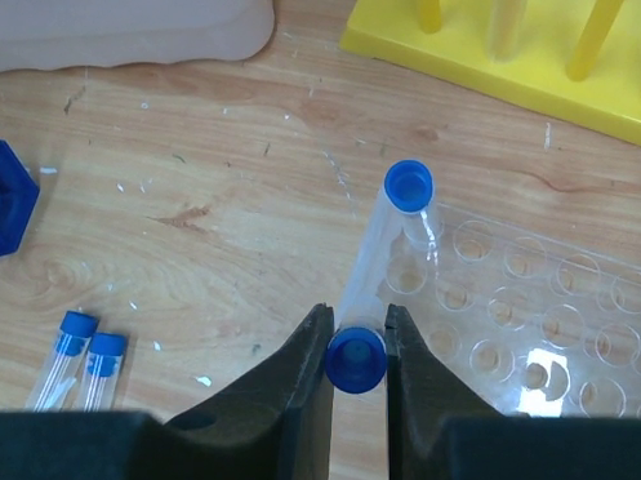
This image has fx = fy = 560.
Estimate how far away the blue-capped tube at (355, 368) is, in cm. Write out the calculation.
Actual span ≈ 1.4 cm
Edges: (355, 325), (355, 394)
Span in the image = 394 - 325 = 69 px
Distance = focal length * actual span / span in the image = 560 * 1.4 / 69 = 11.4 cm
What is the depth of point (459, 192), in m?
0.234
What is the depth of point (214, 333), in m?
0.235
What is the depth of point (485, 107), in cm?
24.0
